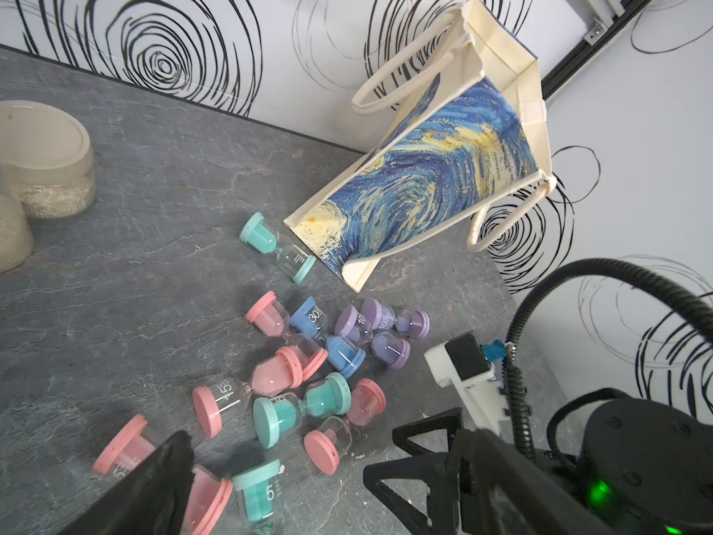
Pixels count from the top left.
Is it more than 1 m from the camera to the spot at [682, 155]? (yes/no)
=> no
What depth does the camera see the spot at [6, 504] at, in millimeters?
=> The spot at [6, 504] sits about 187 mm away.
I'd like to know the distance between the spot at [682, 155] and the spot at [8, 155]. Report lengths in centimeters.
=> I get 94.9 cm.
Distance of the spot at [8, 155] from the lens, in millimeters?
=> Its depth is about 225 mm.
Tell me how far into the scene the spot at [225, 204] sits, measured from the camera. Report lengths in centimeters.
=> Its depth is about 41.6 cm.
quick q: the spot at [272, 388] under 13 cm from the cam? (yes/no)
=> no
